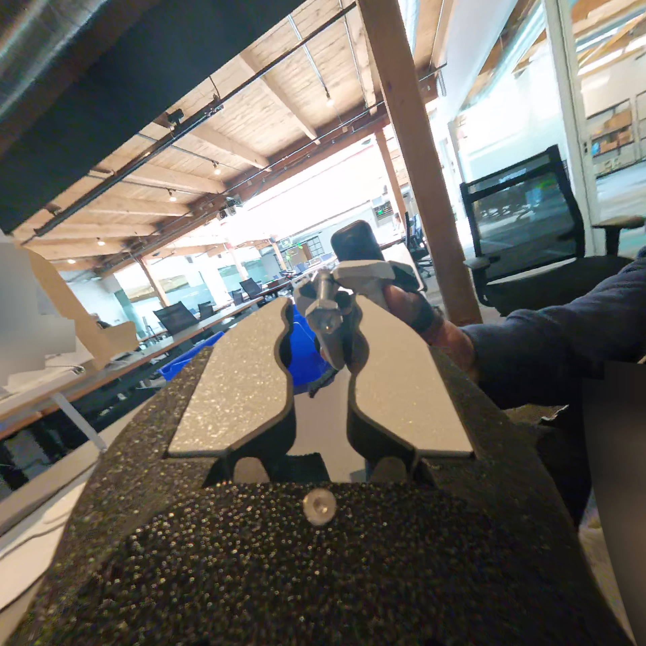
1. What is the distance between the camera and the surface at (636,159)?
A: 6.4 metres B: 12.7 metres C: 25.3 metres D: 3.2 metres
D
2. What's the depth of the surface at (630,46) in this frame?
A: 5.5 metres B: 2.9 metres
B
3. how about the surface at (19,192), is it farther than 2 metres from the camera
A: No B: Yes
B
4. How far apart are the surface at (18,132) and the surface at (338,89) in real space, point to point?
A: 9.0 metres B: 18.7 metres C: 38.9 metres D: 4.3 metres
D
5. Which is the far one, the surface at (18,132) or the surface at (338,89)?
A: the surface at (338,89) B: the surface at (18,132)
A
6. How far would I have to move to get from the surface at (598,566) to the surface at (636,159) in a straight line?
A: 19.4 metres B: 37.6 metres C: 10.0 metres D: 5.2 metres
D
